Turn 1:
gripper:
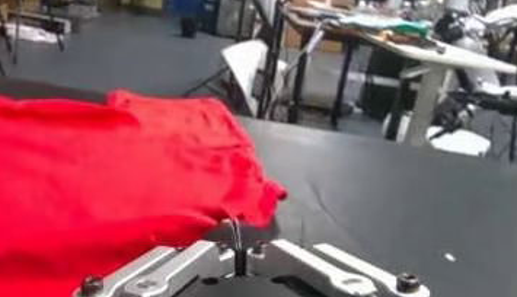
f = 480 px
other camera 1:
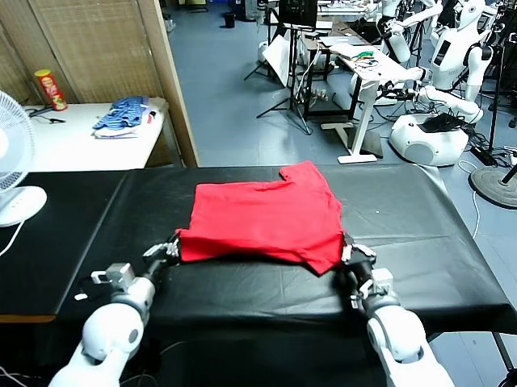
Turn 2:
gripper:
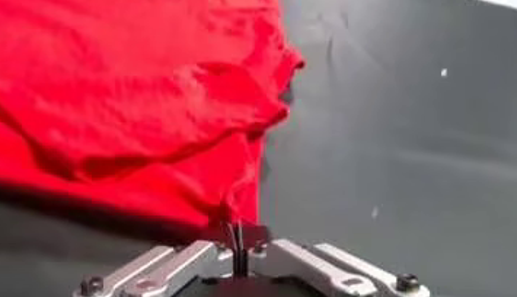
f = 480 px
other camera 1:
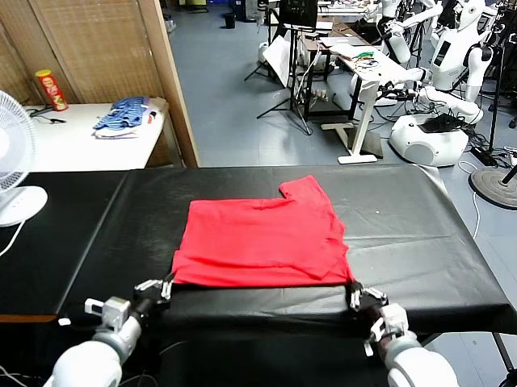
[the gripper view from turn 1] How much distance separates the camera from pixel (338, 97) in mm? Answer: Roughly 3400 mm
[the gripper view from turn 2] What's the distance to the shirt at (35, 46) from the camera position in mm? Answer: Roughly 323 mm
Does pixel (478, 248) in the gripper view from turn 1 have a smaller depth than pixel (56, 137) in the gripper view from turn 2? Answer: No
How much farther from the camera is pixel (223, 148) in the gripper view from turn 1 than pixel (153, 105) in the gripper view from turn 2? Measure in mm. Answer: 165 mm
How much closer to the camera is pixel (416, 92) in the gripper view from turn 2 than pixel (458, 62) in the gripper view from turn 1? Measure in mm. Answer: 998 mm
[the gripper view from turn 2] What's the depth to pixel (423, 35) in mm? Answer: Roughly 510 mm
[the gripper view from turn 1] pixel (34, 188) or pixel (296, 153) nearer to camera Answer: Pixel (34, 188)
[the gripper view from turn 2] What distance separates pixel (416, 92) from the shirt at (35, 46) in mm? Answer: Roughly 305 mm
